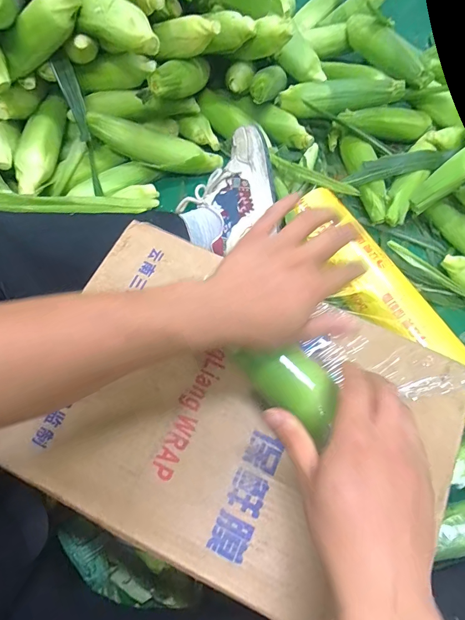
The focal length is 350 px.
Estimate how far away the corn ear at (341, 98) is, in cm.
67.0
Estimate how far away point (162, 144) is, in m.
0.617
